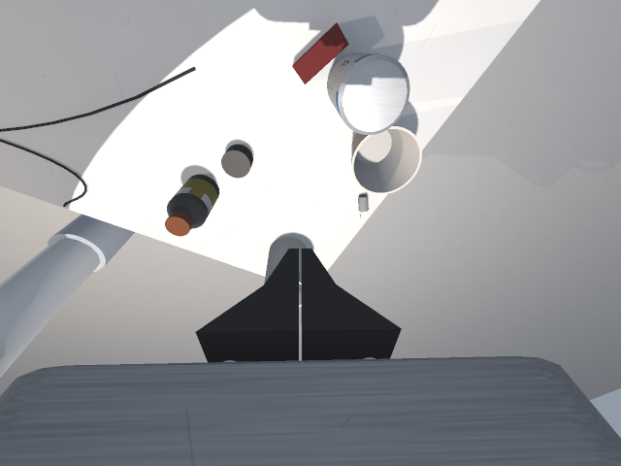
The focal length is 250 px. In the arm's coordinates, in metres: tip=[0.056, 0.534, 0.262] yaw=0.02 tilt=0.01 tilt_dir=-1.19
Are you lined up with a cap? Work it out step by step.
Cap: at (237, 161)
Spot straight below the gripper: (299, 119)
Offset right in the image ≈ -0.087 m
Offset up in the image ≈ -0.051 m
Image right, in the arm's axes = (cos(yaw), sin(yaw)) = (cos(0.02), sin(0.02)) = (1.000, 0.020)
Image up, in the arm's axes = (-sin(yaw), cos(yaw)) = (-0.020, 1.000)
Move = offset right * image right + offset up * image up = -0.087 * (1.000, 0.020) + (-0.051) * (-0.020, 1.000) = (-0.086, -0.053) m
New position = tip + move = (0.056, 0.534) + (-0.086, -0.053) = (-0.030, 0.481) m
Length of the move = sqrt((-0.086)^2 + (-0.053)^2) = 0.101 m
Lined up (within 0.02 m)? 0.101 >= 0.02, so no
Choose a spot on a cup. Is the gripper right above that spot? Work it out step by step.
Cup: at (385, 160)
Spot straight below the gripper: (299, 119)
Offset right in the image ≈ 0.128 m
Offset up in the image ≈ -0.052 m
Image right, in the arm's axes = (cos(yaw), sin(yaw)) = (cos(0.02), sin(0.02)) = (1.000, 0.020)
Image up, in the arm's axes = (-sin(yaw), cos(yaw)) = (-0.020, 1.000)
Move = offset right * image right + offset up * image up = 0.128 * (1.000, 0.020) + (-0.052) * (-0.020, 1.000) = (0.129, -0.049) m
New position = tip + move = (0.056, 0.534) + (0.129, -0.049) = (0.185, 0.485) m
Length of the move = sqrt(0.129^2 + (-0.049)^2) = 0.138 m
Lined up (within 0.02 m)? 0.138 >= 0.02, so no
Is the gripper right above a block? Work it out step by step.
Block: at (320, 53)
Spot straight below the gripper: (299, 119)
Offset right in the image ≈ 0.024 m
Offset up in the image ≈ 0.076 m
Image right, in the arm's axes = (cos(yaw), sin(yaw)) = (cos(0.02), sin(0.02)) = (1.000, 0.020)
Image up, in the arm's axes = (-sin(yaw), cos(yaw)) = (-0.020, 1.000)
Move = offset right * image right + offset up * image up = 0.024 * (1.000, 0.020) + 0.076 * (-0.020, 1.000) = (0.022, 0.076) m
New position = tip + move = (0.056, 0.534) + (0.022, 0.076) = (0.078, 0.610) m
Length of the move = sqrt(0.022^2 + 0.076^2) = 0.079 m
Lined up (within 0.02 m)? 0.079 >= 0.02, so no
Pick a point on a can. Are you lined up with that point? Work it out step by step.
Can: at (369, 91)
Spot straight below the gripper: (299, 119)
Offset right in the image ≈ 0.062 m
Offset up in the image ≈ 0.050 m
Image right, in the arm's axes = (cos(yaw), sin(yaw)) = (cos(0.02), sin(0.02)) = (1.000, 0.020)
Image up, in the arm's axes = (-sin(yaw), cos(yaw)) = (-0.020, 1.000)
Move = offset right * image right + offset up * image up = 0.062 * (1.000, 0.020) + 0.050 * (-0.020, 1.000) = (0.061, 0.051) m
New position = tip + move = (0.056, 0.534) + (0.061, 0.051) = (0.117, 0.585) m
Length of the move = sqrt(0.061^2 + 0.051^2) = 0.080 m
Lined up (within 0.02 m)? 0.080 >= 0.02, so no
